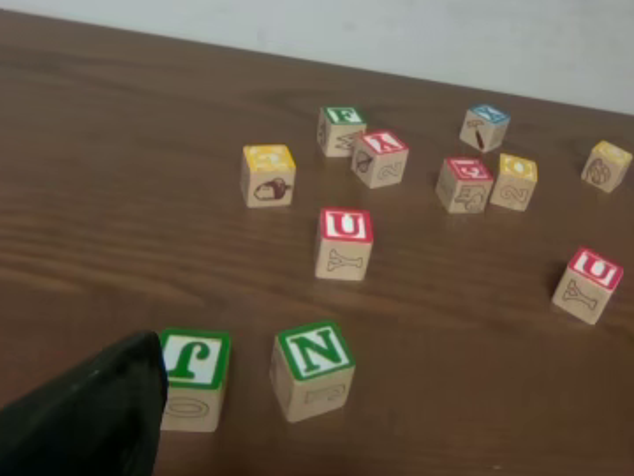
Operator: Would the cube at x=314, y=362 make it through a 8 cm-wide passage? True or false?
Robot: True.
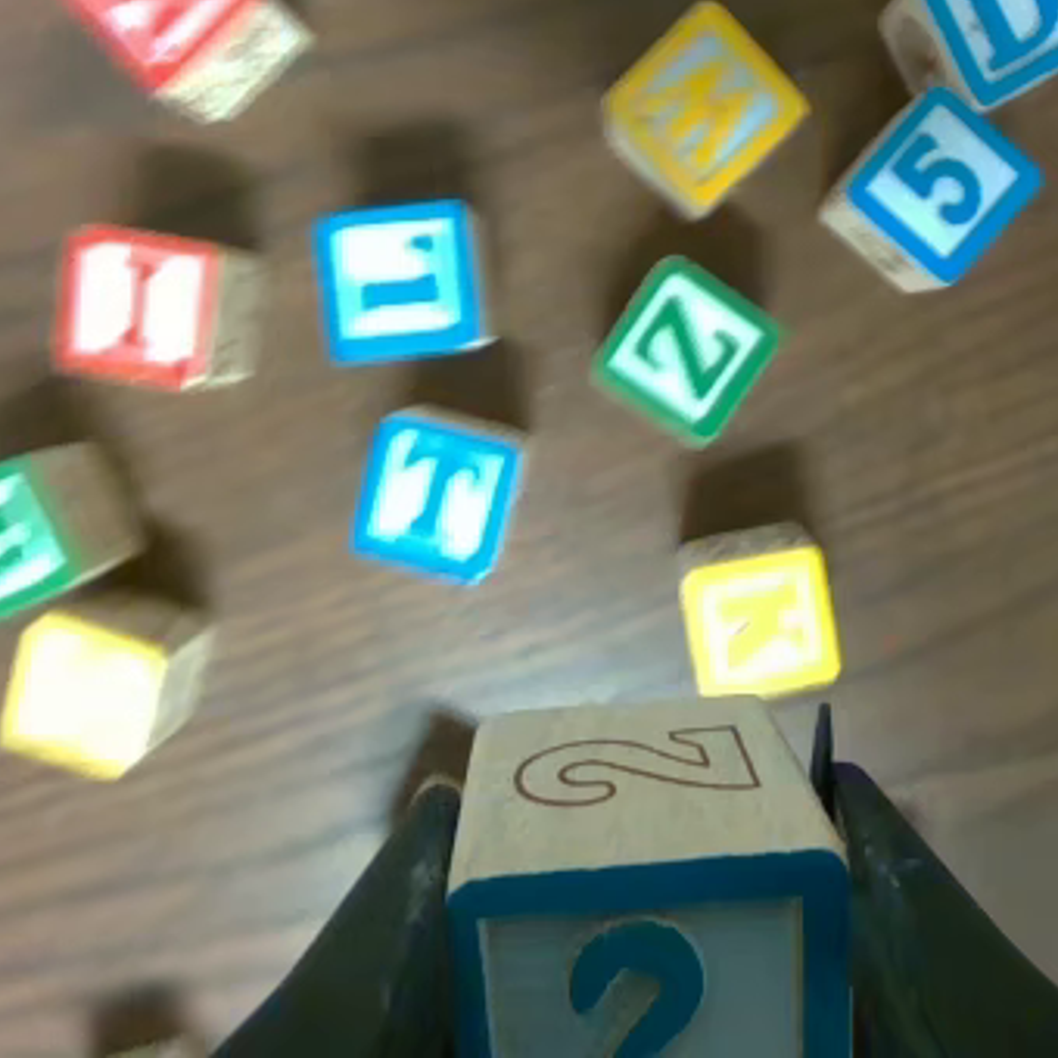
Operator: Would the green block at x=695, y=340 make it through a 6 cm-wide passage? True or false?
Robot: True.
